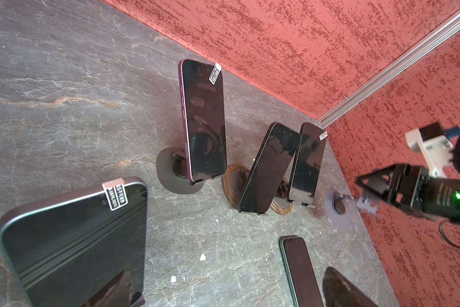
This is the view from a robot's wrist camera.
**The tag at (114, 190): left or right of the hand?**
left

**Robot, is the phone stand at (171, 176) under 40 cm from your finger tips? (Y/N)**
Y

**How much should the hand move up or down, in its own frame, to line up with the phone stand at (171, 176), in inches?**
Go 2.3 in down.

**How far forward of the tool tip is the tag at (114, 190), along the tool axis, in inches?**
Around 1.5 in forward.

